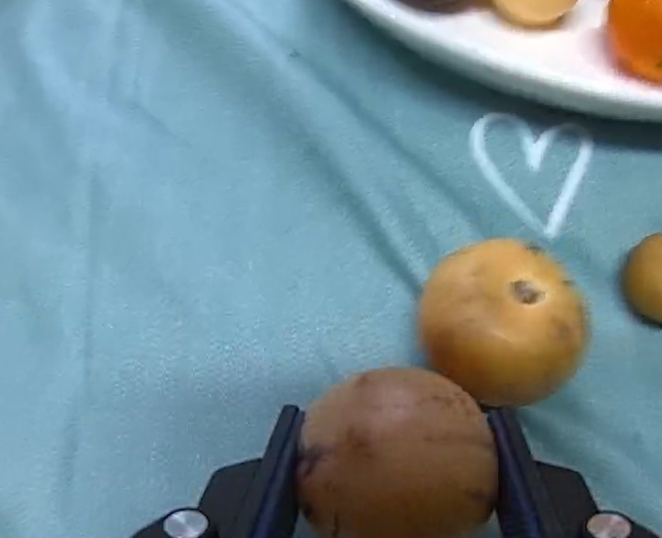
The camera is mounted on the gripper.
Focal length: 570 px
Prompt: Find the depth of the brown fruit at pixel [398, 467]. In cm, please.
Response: Approximately 9.3 cm

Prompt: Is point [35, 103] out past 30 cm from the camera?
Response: Nope

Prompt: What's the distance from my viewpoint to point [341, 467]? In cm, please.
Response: Approximately 9.6 cm

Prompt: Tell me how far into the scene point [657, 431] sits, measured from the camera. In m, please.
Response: Approximately 0.141 m

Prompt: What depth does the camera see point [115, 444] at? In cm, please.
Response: Approximately 15.0 cm

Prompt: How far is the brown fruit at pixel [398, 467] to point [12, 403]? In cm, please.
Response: Approximately 13.1 cm

